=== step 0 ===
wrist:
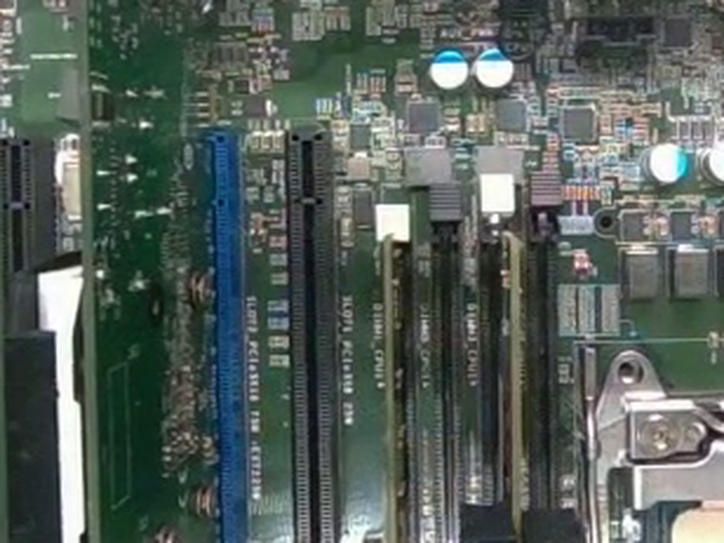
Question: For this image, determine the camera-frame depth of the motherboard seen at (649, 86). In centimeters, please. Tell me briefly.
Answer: 19.3cm or so.

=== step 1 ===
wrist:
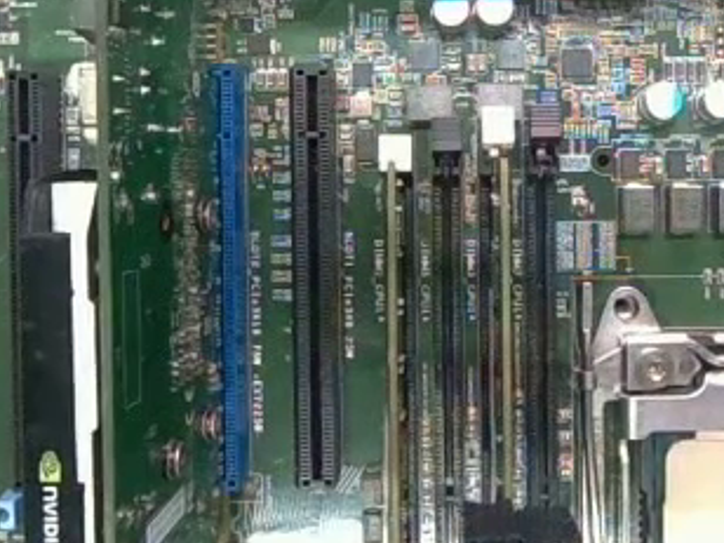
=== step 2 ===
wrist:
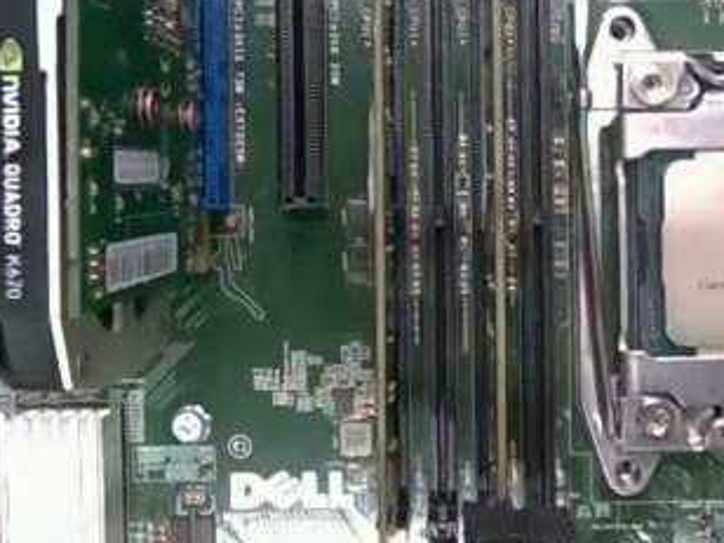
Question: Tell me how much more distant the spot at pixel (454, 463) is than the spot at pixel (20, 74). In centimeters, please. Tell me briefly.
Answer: Around 6.7cm deeper.

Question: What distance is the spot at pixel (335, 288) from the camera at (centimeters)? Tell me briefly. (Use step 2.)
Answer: 20.1cm or so.

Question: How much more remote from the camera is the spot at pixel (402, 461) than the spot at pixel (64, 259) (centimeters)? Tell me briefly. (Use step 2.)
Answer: Depth difference is 6.5cm.

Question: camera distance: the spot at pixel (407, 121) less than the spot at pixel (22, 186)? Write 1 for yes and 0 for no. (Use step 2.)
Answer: 0

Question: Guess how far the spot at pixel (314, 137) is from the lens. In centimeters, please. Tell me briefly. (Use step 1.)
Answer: About 20.0cm.

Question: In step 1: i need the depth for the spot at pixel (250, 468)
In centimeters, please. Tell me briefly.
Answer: 21.5cm, roughly.

